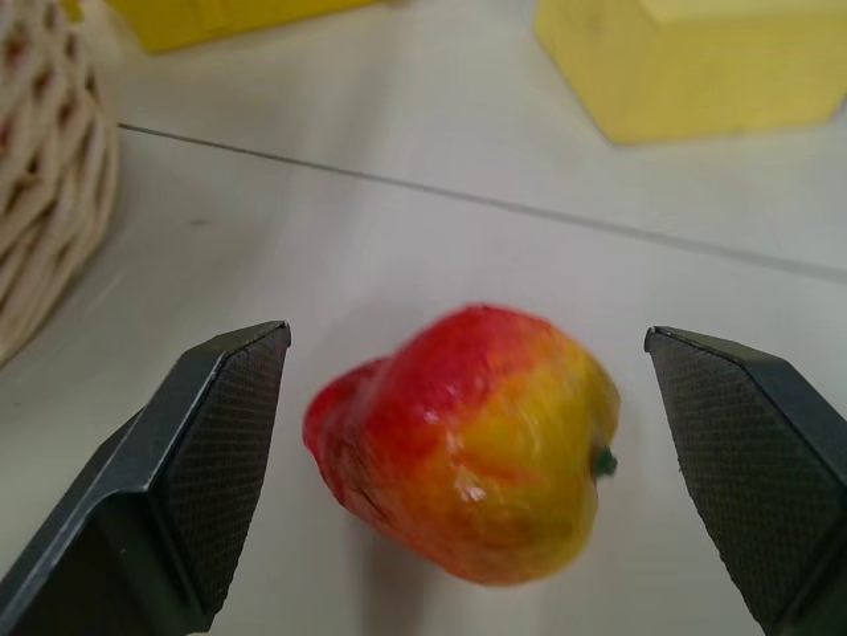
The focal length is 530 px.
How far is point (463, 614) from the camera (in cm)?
11.5
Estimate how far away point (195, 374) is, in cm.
7.1
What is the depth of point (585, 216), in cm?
19.2
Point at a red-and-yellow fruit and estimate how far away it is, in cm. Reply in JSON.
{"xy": [463, 444], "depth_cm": 8.9}
